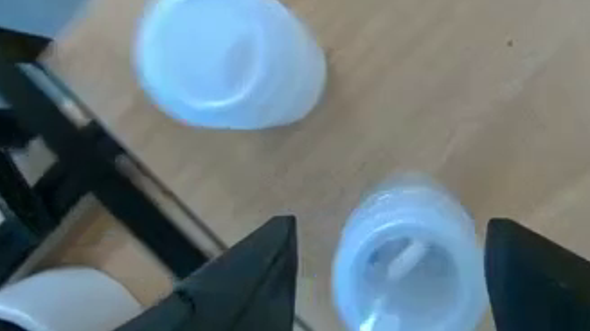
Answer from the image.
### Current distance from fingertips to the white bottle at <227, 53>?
Roughly 2.0 in.

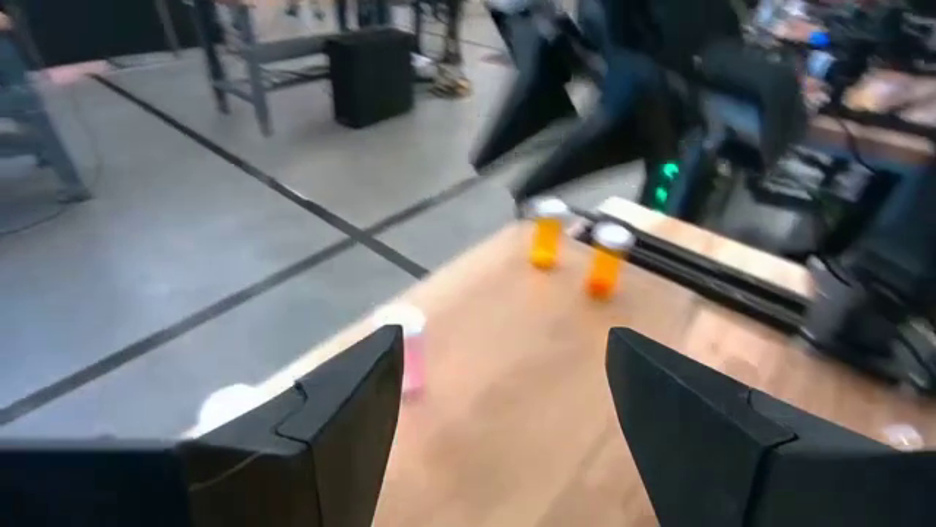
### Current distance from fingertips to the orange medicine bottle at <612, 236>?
Roughly 11.8 in.

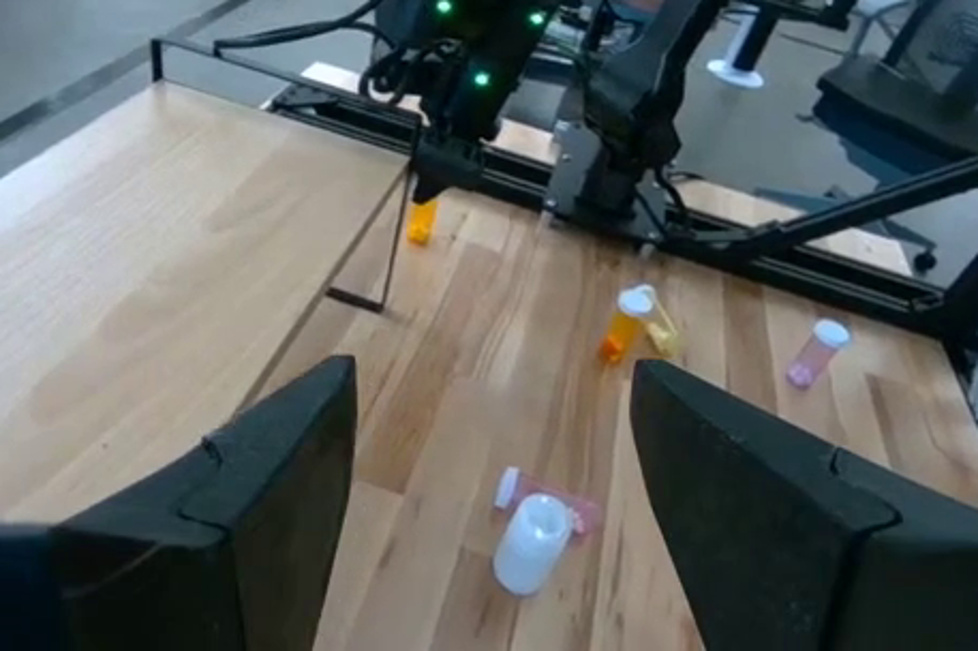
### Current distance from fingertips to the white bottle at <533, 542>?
Roughly 12.1 in.

